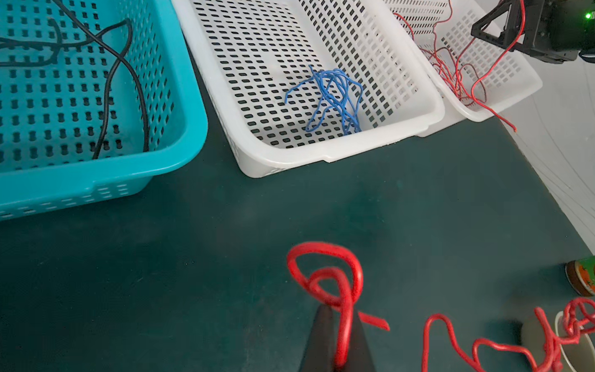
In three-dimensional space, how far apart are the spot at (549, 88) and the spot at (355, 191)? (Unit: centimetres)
approx 53.7 centimetres
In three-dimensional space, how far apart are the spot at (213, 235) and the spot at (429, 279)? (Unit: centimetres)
approx 24.9 centimetres
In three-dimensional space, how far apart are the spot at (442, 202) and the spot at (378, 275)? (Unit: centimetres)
approx 16.5 centimetres
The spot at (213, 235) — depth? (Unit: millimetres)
Close to 269 millimetres.
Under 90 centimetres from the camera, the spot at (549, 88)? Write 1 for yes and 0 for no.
1
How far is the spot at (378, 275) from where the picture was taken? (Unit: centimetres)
Its depth is about 30.9 centimetres.
